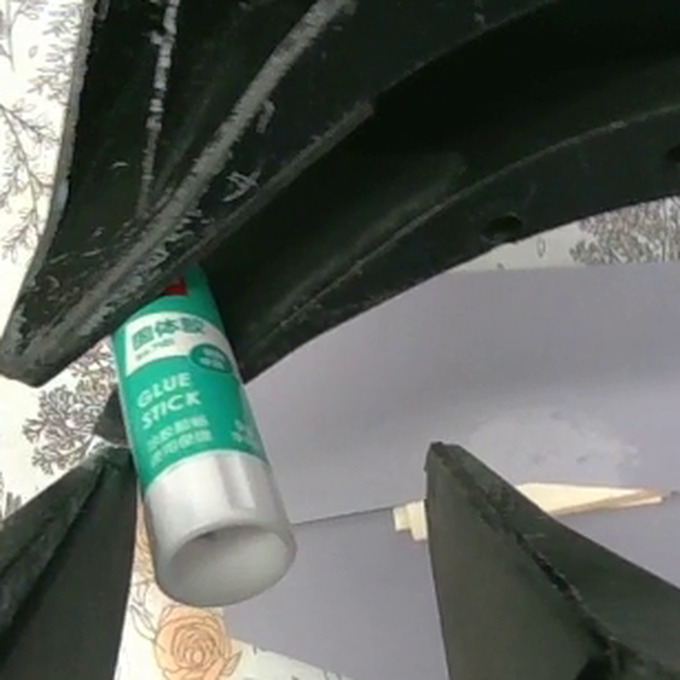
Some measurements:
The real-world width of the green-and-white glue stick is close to 1.8 cm.
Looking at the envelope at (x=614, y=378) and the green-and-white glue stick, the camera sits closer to the green-and-white glue stick.
